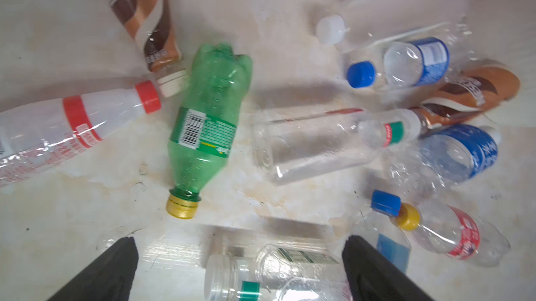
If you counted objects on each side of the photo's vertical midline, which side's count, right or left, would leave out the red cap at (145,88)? right
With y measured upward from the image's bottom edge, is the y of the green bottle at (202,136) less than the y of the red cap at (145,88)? yes
